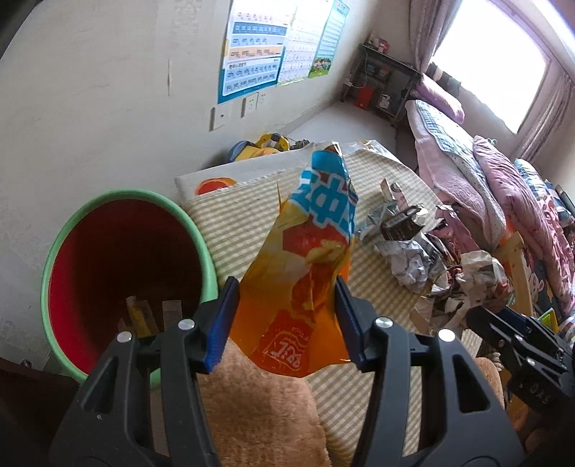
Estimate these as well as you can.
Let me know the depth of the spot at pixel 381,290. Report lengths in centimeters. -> 27.5 centimeters, roughly.
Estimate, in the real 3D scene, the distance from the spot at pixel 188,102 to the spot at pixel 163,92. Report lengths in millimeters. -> approx 102 millimeters
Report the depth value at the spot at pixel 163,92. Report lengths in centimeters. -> Approximately 39.8 centimeters.
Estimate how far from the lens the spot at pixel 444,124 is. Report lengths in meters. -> Approximately 1.087 meters.
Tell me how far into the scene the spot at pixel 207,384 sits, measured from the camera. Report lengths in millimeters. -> It's roughly 118 millimeters from the lens.
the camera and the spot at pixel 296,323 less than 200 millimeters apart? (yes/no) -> yes
